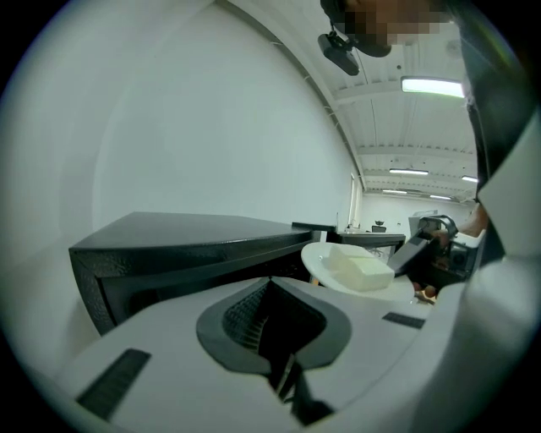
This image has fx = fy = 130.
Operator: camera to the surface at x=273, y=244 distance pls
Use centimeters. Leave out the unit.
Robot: 17.5
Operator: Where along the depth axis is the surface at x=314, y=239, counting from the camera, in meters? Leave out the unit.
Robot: 0.287
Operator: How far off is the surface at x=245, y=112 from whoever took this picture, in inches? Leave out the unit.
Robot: 25.7
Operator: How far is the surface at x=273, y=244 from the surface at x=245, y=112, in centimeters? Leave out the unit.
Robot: 84.9
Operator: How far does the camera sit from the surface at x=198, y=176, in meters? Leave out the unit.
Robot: 0.528
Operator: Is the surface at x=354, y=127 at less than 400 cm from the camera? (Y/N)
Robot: Y.
